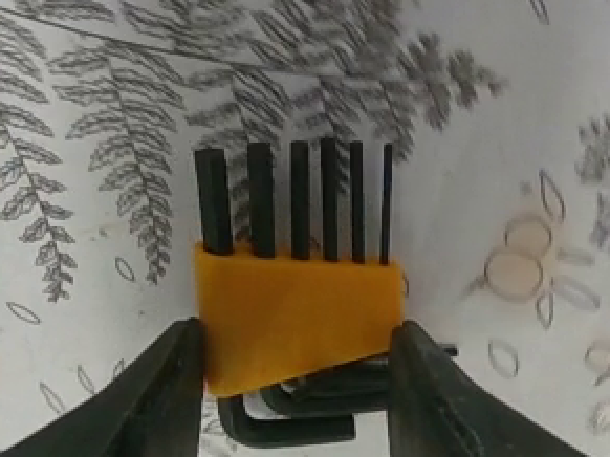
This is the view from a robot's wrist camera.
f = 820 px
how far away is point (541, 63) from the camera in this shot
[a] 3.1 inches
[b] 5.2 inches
b
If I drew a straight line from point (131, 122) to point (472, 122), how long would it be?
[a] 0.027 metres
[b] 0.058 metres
b
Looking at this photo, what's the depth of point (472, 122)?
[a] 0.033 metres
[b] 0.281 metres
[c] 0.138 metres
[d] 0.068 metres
c
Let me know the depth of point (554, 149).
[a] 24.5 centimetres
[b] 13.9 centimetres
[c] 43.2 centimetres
b
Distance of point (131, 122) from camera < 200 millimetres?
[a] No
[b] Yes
b
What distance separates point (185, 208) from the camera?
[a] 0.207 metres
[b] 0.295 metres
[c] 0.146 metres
c
